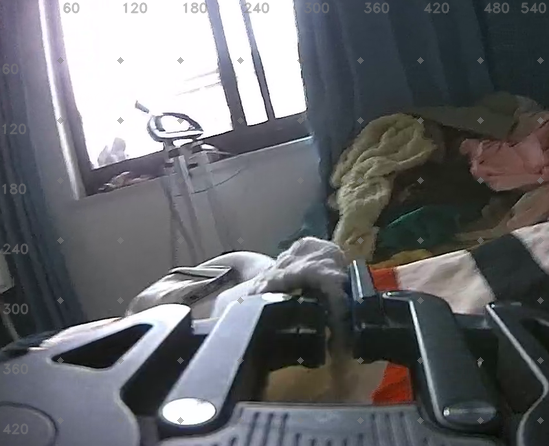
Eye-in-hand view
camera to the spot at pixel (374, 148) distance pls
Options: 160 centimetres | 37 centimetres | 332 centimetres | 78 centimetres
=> 160 centimetres
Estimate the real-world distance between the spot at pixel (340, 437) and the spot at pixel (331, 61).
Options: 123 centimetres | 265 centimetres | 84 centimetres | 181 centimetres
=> 181 centimetres
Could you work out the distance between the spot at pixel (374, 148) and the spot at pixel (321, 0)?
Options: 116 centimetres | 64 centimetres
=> 64 centimetres
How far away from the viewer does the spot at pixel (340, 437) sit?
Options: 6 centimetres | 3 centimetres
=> 6 centimetres
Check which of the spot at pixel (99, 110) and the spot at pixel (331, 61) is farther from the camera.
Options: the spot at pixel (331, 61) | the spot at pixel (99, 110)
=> the spot at pixel (99, 110)
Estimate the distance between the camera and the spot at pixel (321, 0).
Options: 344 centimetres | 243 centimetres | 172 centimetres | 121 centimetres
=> 172 centimetres
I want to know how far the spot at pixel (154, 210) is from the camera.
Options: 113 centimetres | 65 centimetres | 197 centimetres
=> 197 centimetres
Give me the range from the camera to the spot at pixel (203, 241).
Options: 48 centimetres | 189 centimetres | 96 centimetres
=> 189 centimetres
